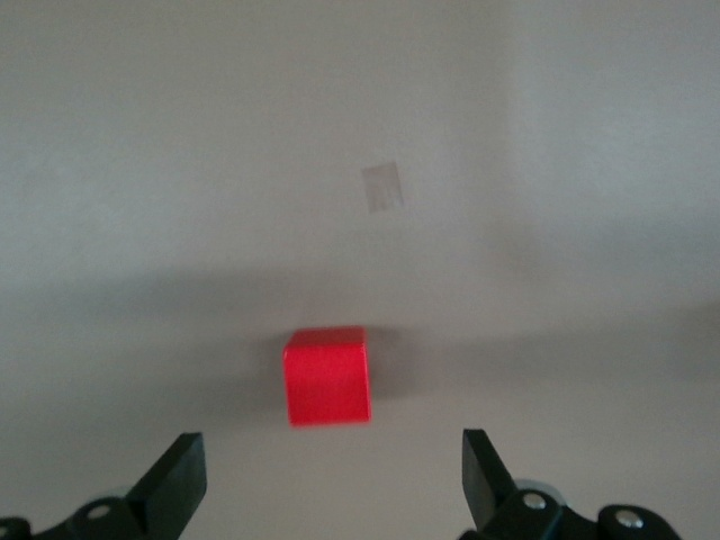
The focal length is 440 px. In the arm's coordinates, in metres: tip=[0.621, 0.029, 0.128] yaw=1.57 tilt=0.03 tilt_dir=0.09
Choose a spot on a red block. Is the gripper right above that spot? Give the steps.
Red block: at (323, 359)
Spot straight below the gripper: (345, 360)
Offset right in the image: about -0.013 m
Offset up in the image: about 0.001 m
Image right, in the arm's axes = (cos(yaw), sin(yaw)) = (cos(1.57), sin(1.57)) = (0.001, 1.000)
Image up, in the arm's axes = (-sin(yaw), cos(yaw)) = (-1.000, 0.001)
Move = offset right * image right + offset up * image up = -0.013 * (0.001, 1.000) + 0.001 * (-1.000, 0.001) = (-0.001, -0.013) m
Target = tip + move = (0.621, 0.029) + (-0.001, -0.013) = (0.620, 0.016) m
Length of the move = sqrt((-0.001)^2 + (-0.013)^2) = 0.013 m
Lined up (within 0.02 m)? 0.013 < 0.02, so yes
